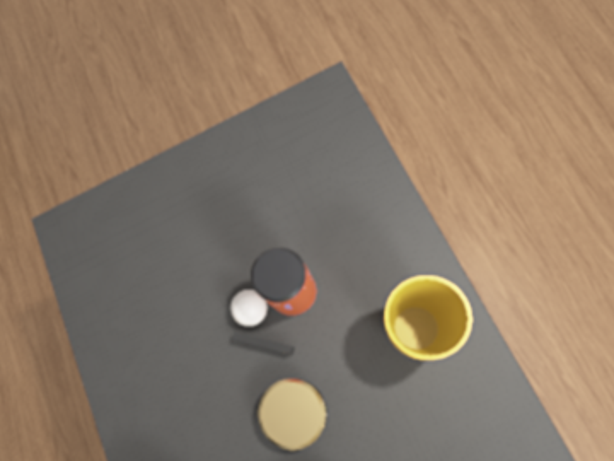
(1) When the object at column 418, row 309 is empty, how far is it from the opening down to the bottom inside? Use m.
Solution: 0.123
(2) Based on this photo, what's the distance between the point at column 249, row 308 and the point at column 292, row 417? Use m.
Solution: 0.147
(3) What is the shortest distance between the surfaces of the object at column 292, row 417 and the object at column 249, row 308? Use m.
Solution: 0.082
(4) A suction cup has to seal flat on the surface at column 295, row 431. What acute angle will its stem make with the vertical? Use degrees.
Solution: 0
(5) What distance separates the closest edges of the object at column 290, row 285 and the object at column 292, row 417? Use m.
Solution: 0.085
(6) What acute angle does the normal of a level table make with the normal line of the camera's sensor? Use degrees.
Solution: 18
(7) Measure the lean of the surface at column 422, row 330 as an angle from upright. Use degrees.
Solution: 90
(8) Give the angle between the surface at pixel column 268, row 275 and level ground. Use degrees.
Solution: 0
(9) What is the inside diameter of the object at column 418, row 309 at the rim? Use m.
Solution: 0.083
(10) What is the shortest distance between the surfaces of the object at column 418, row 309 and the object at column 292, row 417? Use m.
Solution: 0.113
